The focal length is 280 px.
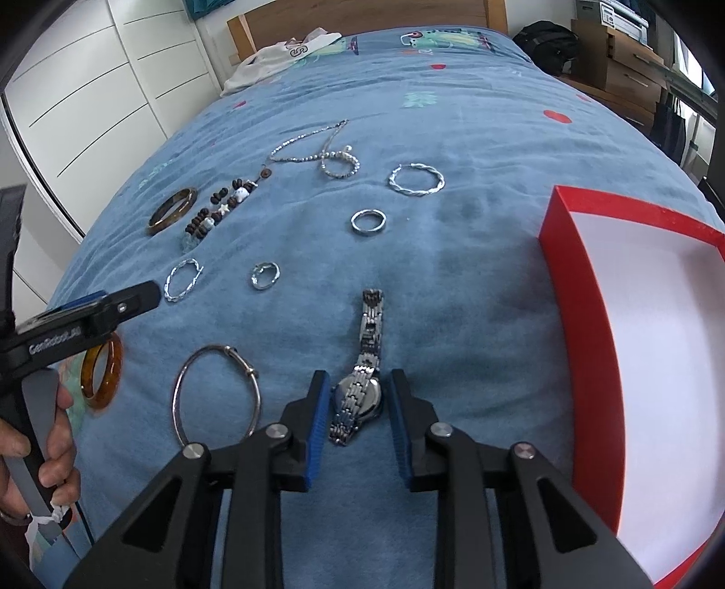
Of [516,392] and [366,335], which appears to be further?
[366,335]

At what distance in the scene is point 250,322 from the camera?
0.150m

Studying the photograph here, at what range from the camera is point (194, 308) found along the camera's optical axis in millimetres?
168

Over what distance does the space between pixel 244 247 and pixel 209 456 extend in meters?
0.153

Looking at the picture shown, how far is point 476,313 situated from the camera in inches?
4.67

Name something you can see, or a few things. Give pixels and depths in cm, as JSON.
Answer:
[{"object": "wristwatch", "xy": [362, 389], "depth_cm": 11.1}, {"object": "red box", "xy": [584, 317], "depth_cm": 8.5}, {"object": "bed", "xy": [453, 281], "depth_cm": 13.0}]

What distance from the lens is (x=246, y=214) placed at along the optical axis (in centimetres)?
20.7

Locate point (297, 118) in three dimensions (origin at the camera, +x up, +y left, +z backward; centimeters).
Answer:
(27.4, 8.9, -33.5)

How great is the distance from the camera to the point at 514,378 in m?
0.099

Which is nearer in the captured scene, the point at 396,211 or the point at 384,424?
the point at 384,424

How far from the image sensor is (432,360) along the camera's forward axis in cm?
11.3

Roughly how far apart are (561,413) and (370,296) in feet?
0.341

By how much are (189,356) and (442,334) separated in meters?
0.148

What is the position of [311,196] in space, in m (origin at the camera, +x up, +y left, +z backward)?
(0.082, 0.035, -0.198)

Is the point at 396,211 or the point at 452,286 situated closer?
the point at 452,286

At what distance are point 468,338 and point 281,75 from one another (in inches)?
45.92

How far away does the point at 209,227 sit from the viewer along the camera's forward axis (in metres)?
0.212

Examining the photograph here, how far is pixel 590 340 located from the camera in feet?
0.260
